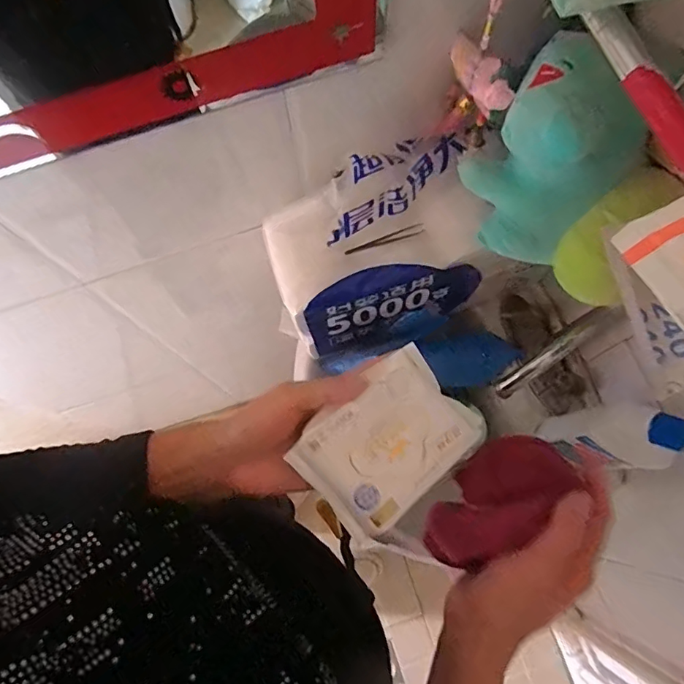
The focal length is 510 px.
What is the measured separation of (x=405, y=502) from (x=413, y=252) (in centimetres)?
30.3

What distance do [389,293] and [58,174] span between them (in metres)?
0.347

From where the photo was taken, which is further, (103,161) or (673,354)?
(103,161)

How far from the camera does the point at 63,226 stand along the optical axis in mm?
519

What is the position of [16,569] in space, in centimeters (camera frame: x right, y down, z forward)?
(-14.9, 10.4, 23.1)

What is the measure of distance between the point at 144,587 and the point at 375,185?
41.5cm

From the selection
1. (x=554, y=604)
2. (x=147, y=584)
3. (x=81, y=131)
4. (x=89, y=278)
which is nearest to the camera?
(x=147, y=584)

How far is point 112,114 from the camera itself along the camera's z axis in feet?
1.350

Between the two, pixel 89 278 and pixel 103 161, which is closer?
pixel 103 161

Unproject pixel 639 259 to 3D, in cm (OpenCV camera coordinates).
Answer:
(14.4, -4.0, 24.5)

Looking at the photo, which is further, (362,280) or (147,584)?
(362,280)

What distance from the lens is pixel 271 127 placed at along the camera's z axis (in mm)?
498

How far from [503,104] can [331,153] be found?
0.198m

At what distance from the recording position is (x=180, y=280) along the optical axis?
704 millimetres

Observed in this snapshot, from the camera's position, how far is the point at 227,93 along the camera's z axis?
0.437 metres

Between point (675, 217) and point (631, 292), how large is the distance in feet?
0.139

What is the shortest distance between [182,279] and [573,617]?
100.9cm

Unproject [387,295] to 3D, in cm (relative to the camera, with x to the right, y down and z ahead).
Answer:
(5.3, -5.4, 58.6)

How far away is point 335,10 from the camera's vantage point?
401mm

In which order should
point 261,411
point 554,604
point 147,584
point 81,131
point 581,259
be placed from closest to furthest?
point 147,584
point 554,604
point 261,411
point 81,131
point 581,259

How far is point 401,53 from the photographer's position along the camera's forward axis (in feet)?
1.610

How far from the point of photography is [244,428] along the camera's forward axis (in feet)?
1.235

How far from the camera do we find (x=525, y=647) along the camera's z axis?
52.80 inches
